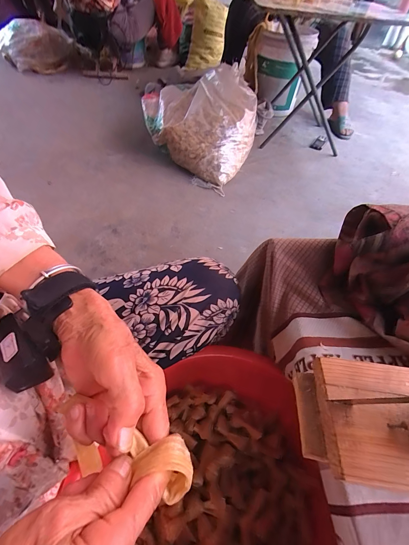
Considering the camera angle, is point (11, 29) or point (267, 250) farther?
point (11, 29)

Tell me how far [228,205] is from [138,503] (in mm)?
950

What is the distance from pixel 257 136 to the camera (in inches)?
54.19

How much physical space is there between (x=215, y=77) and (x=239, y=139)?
31.6cm

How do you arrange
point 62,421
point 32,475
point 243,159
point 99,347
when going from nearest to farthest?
point 99,347, point 32,475, point 62,421, point 243,159

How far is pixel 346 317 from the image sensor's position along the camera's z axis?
0.298 meters

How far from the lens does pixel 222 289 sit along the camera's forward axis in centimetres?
33.4

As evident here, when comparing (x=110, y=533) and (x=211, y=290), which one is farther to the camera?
(x=211, y=290)

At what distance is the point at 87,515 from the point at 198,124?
116.6 centimetres

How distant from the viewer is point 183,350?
1.062ft

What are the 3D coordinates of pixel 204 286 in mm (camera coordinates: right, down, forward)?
(0, 18, 325)

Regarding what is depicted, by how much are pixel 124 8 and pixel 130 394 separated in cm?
240.8

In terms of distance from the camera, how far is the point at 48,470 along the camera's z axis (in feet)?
0.761

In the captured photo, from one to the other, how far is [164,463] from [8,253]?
21.6 cm

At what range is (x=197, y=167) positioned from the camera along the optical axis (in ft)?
3.459

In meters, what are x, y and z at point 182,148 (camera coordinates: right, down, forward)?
(-0.089, -0.503, 1.070)

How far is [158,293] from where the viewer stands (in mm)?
313

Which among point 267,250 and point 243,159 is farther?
point 243,159

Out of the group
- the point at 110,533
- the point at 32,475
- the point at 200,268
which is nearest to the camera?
the point at 110,533

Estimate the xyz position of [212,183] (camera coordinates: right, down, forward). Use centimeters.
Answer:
(3.4, -35.9, 106.9)

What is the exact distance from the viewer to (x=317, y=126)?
1494mm

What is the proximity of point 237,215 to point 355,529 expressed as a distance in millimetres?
891

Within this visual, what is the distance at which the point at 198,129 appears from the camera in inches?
41.95
